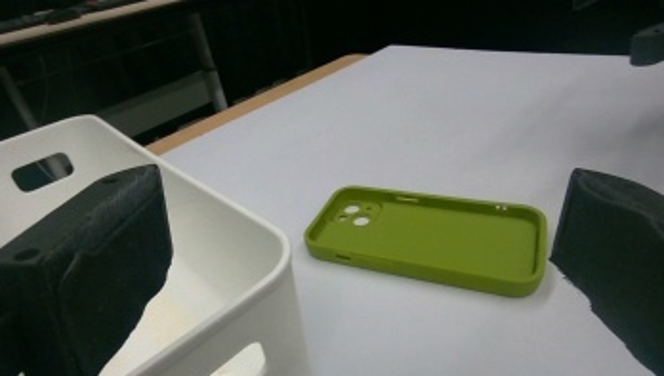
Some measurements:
From the lens, the spot at (121, 41) is about 184.0 centimetres away.
The distance of the spot at (605, 268) from the spot at (142, 21) is about 130.3 centimetres.
From the spot at (121, 41) to the spot at (619, 266) it is 212.7 centimetres.
